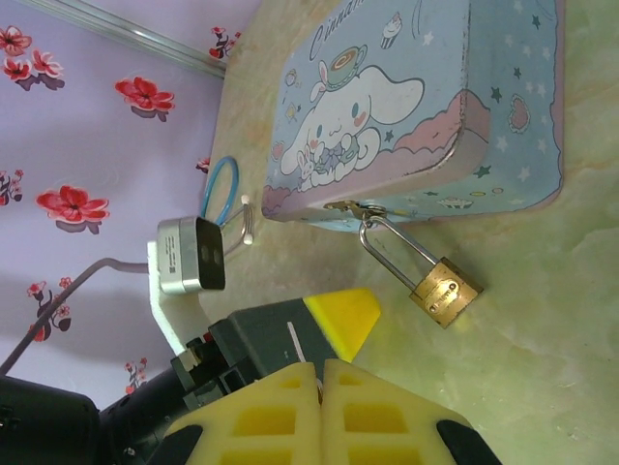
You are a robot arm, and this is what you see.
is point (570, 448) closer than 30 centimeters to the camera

yes

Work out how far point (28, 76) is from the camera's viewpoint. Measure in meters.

Its depth is about 0.696 meters.

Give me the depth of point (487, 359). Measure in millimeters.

184 millimeters, roughly.

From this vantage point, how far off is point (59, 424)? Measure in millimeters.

Looks like 166 millimeters.

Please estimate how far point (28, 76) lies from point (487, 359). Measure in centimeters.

About 87.6 centimeters, straight-line.

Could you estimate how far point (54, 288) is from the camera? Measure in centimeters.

Roughly 67.4 centimeters.

